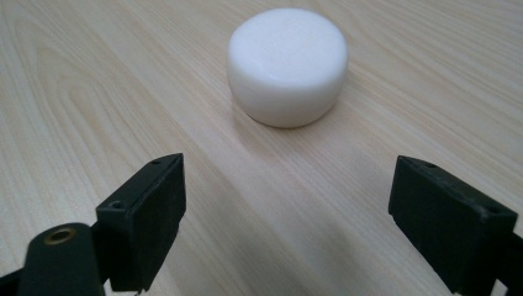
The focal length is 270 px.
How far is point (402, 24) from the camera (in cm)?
19.9
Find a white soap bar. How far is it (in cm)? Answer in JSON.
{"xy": [288, 46], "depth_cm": 13.8}
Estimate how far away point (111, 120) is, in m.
0.159
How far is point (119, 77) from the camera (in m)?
0.176
